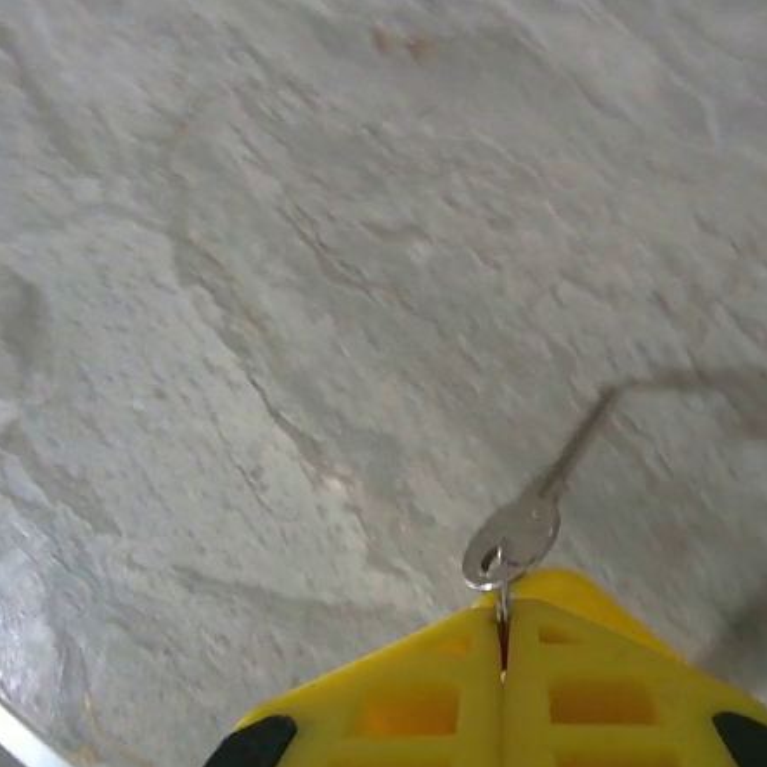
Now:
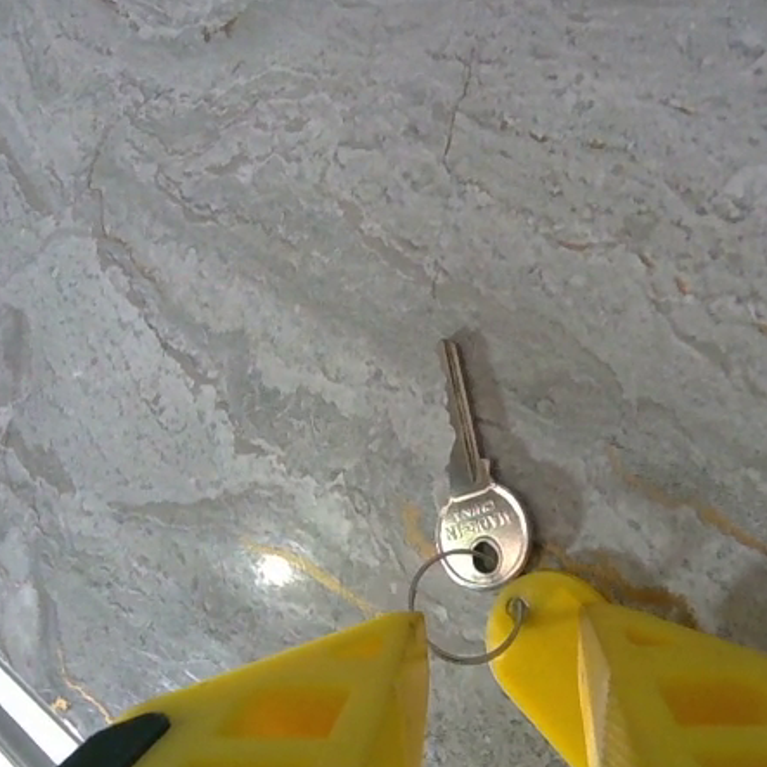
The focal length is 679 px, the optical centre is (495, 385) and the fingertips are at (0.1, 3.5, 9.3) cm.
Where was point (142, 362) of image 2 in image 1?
[239, 423]
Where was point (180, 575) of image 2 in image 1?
[275, 669]
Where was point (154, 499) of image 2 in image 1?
[244, 581]
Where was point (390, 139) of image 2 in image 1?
[629, 298]
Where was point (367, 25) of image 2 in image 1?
[623, 146]
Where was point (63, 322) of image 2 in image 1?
[109, 328]
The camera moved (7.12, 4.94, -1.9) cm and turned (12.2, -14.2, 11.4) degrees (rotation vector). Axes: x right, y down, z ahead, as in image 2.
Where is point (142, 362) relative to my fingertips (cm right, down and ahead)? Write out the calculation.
Match in image 1: (239, 423)
Lens distortion: small
With the camera's turn undone = (239, 423) rotated by (-12.2, 14.2, -11.4) degrees = (438, 599)
Shift in x = 438 - 142 = 296 px
Pixels from centre = 438 - 495 = -57 px
Depth = (focal length * move right - pixels from centre * move ahead) / shift = (679 * 7.12 - (-57) * (-1.9)) / 296 = (4834.48 - 108.3) / 296 = 4726.18 / 296 = 16.0 cm
Right of the camera = (x - centre x) * depth / focal length = (142 - 495) * 16.0 / 679 = -8.3 cm
Down from the camera = (y - centre y) * depth / focal length = (362 - 385) * 16.0 / 679 = -0.5 cm
Offset = (right, down, depth) - fingertips = (-8.3, -0.5, 16.0) - (0.1, 3.5, 9.3) = (-8.4, -4.0, 6.7) cm
Would the fingertips close on that exact spot? no
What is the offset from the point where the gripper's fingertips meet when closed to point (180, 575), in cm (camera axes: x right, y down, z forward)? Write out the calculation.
Match in image 1: (275, 669)
Lens distortion: small
With the camera's turn undone = (275, 669) rotated by (-12.2, 14.2, -11.4) degrees = (514, 868)
Shift in x = 514 - 180 = 334 px
Pixels from centre = 514 - 495 = 19 px
Depth = (focal length * move right - pixels from centre * move ahead) / shift = (679 * 7.12 - 19 * (-1.9)) / 334 = (4834.48 - (-36.1)) / 334 = 4870.58 / 334 = 14.6 cm
Right of the camera = (x - centre x) * depth / focal length = (180 - 495) * 14.6 / 679 = -6.8 cm
Down from the camera = (y - centre y) * depth / focal length = (575 - 385) * 14.6 / 679 = 4.1 cm
Offset = (right, down, depth) - fingertips = (-6.8, 4.1, 14.6) - (0.1, 3.5, 9.3) = (-6.9, 0.6, 5.3) cm
Would the fingertips close on that exact spot? no
